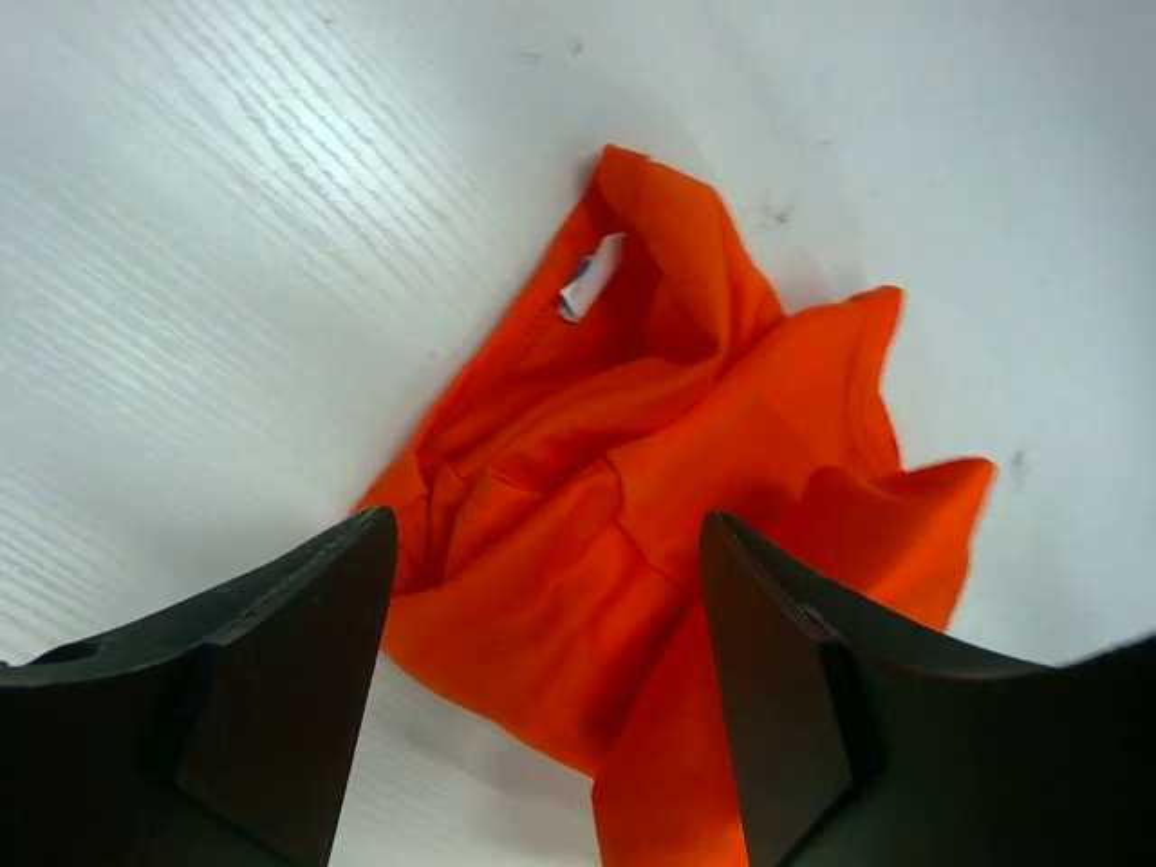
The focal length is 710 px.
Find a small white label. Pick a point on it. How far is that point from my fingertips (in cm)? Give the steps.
Where the fingertips would meet: pixel (544, 525), depth ≈ 14.9 cm
Small white label: pixel (580, 288), depth ≈ 20.9 cm
Forward = object depth - fingertip depth = 20.9 - 14.9 = 6.0 cm
Right of the fingertips ≈ 0.8 cm
Down from the fingertips ≈ -6.3 cm
Total distance = sqrt(forward^2 + right^2 + down^2) = sqrt(6.0^2 + 0.8^2 + (-6.3)^2) = 8.7 cm
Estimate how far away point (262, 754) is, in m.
0.09
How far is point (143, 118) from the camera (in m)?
0.17
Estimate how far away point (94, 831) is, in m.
0.06
